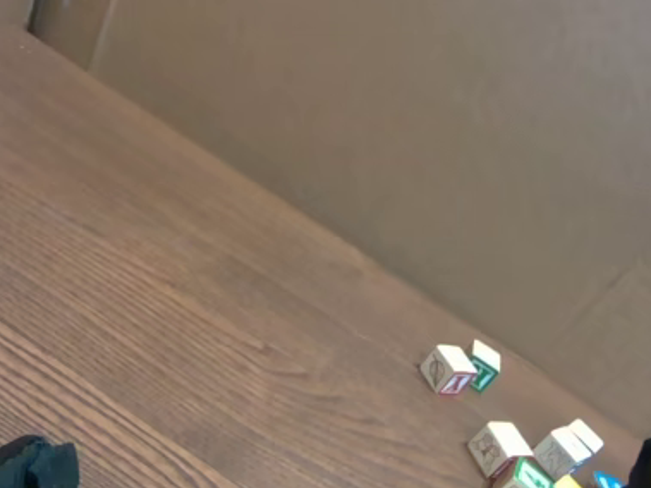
If the image is read out row by row starting from the top, is the white picture cube at 560,452 reached after the blue-faced cube at 485,356?
(A) no (B) yes
(B) yes
Suppose the white picture cube at 560,452 moved straight down the image without any sideways drift. Would it end up in the right half of the frame?
(A) yes (B) no
(A) yes
